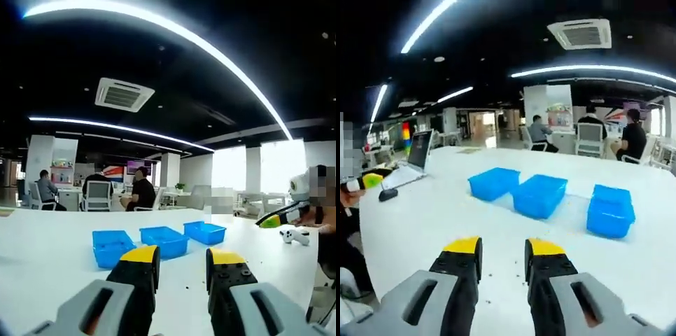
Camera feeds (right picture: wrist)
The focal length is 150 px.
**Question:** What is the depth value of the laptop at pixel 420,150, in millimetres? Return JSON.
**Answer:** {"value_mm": 769}

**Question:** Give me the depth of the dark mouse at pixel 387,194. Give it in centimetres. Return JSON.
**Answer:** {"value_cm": 46.0}

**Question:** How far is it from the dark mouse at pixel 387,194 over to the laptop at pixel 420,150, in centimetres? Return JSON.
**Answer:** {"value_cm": 37.6}

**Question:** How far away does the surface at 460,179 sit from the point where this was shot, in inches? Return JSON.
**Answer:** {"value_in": 26.3}

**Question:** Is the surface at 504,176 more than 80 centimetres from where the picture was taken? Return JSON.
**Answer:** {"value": false}

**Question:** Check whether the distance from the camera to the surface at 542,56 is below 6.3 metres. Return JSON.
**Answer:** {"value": true}

